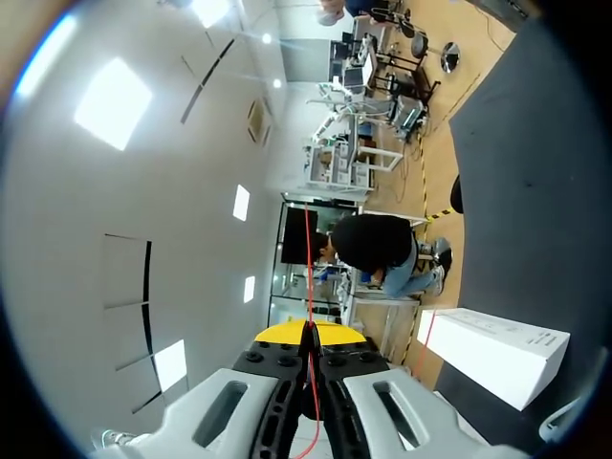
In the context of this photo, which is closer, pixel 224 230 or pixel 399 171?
pixel 399 171

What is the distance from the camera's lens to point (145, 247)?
140.3 centimetres

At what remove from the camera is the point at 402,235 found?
1377mm

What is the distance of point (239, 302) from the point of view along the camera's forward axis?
3942 millimetres

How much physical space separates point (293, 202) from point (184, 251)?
4107 mm

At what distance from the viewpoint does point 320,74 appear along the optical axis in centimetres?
439.1

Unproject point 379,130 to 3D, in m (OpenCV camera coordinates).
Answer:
(1.530, -2.317, 3.934)

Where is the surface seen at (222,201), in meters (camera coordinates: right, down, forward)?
(-1.378, -0.501, 2.896)

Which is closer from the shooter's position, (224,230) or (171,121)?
(171,121)

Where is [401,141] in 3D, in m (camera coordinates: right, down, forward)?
(1.250, -1.284, 2.393)

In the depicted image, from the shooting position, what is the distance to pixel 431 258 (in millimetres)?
1505

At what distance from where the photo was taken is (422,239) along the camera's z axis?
190.3 centimetres

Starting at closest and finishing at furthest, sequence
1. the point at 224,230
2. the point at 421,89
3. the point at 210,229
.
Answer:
1. the point at 421,89
2. the point at 210,229
3. the point at 224,230

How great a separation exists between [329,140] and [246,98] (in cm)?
179.3

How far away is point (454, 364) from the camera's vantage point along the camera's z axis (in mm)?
183

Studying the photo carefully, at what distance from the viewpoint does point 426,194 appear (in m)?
1.851

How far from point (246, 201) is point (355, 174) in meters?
2.485

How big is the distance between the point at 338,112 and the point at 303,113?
308.4cm

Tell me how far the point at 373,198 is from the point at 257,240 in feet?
9.433

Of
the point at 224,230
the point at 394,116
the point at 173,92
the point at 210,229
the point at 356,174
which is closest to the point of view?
the point at 173,92

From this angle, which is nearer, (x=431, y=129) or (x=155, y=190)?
(x=155, y=190)

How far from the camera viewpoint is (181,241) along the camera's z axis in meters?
1.984

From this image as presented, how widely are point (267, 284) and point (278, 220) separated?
186.5 cm
